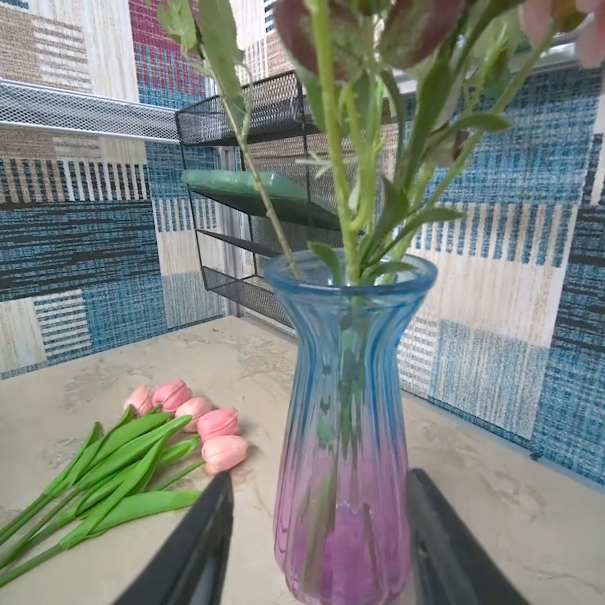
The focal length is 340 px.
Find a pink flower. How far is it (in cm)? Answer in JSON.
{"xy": [223, 450], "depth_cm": 34.4}
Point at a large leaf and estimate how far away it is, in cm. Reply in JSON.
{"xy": [421, 21], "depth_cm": 9.6}
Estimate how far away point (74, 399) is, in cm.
47.7
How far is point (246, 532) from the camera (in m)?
0.29
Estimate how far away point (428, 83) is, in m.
0.12
